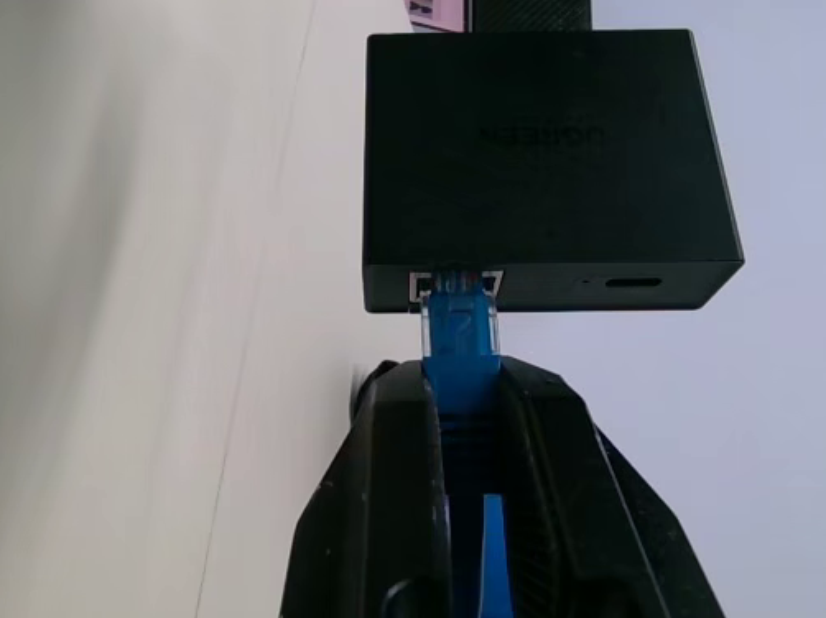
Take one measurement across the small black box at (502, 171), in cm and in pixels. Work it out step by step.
Real size ≈ 5.5 cm
Endpoints: (365, 174), (721, 168)
Size in pixels = √((721 − 365)² + (174 − 168)²) = 356 px
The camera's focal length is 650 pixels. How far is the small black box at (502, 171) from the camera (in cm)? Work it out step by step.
Distance = focal length × real size / size in pixels = 650 × 5.5 / 356 = 10.0 cm
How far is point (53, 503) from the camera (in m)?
0.199
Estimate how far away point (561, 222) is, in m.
0.097
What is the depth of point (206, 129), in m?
0.303
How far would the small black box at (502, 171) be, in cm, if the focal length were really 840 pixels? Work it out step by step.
Distance = focal length × real size / size in pixels = 840 × 5.5 / 356 = 13.0 cm
